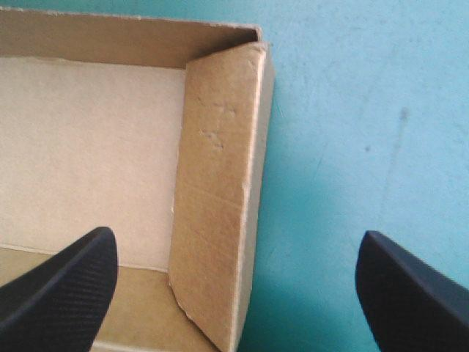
**How far does the box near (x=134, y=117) sit to either side of the jaws in centimetres?**
Just about 8.8 centimeters left.

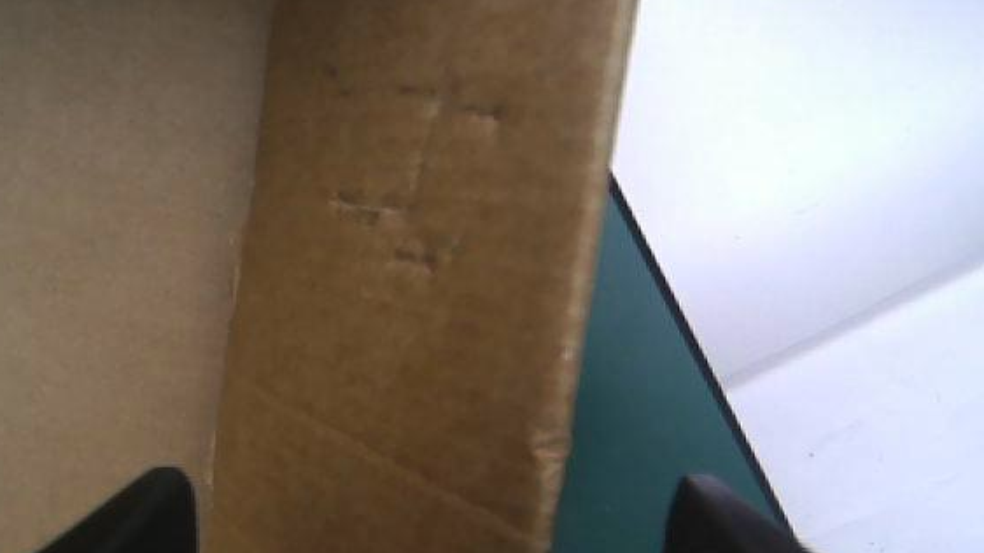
**How far does the box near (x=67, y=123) sit to either side of the jaws in centimetres?**
Just about 9.0 centimeters left.

